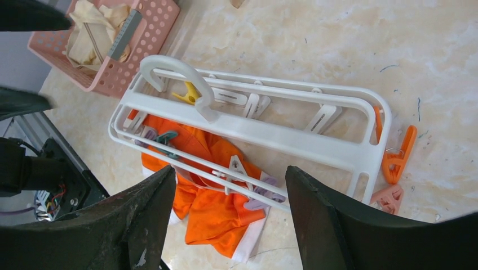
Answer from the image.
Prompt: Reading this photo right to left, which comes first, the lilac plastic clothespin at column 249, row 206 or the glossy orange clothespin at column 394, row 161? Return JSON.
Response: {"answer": "the glossy orange clothespin"}

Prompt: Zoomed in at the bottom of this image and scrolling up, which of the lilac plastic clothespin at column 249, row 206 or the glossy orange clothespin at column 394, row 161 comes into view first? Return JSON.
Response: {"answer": "the lilac plastic clothespin"}

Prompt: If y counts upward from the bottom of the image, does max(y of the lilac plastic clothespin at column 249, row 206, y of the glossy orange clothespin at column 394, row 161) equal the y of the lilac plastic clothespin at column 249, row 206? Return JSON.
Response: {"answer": "no"}

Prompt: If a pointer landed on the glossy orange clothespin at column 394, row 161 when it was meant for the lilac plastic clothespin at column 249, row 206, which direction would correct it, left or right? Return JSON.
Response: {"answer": "left"}

